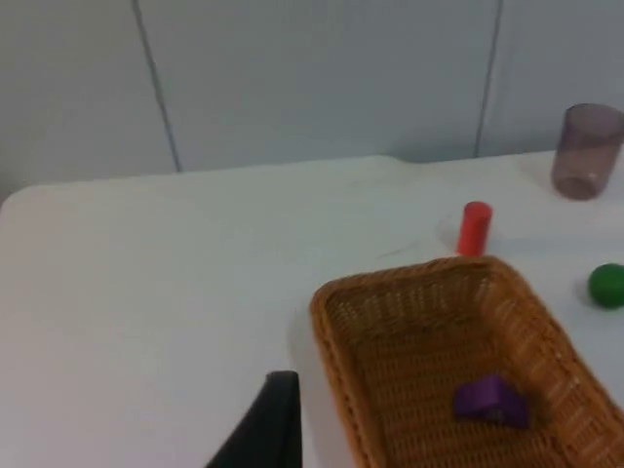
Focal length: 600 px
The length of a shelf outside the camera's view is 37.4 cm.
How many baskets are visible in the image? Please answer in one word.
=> One
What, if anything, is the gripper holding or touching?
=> The gripper does not appear to be holding or touching anything.
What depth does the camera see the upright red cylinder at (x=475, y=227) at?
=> around 63.8 cm
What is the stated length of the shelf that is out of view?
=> 37.4 cm
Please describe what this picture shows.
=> The picture shows a white table bearing a brown basket with a purple object inside it, along with a red cylinder, a green rounded object and a translucent cup, while a dark gripper part intrudes at the bottom edge.
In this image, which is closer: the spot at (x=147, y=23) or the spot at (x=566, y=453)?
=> the spot at (x=566, y=453)
